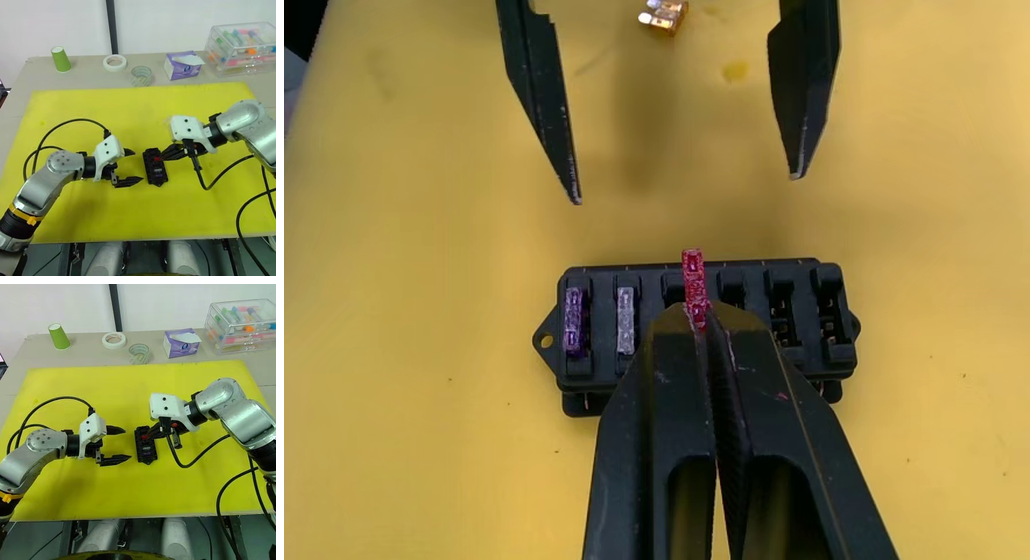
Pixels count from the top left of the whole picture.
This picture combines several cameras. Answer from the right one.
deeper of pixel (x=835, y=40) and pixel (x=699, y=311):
Pixel (x=835, y=40).
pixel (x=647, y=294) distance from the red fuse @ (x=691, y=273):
1.5 inches.
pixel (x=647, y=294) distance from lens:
5.6 inches.
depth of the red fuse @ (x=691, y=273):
4.2 inches.
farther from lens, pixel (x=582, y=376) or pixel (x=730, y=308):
Pixel (x=582, y=376).
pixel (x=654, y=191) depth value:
7.1 inches.
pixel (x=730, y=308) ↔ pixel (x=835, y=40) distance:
3.9 inches.
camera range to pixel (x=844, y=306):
5.5 inches.
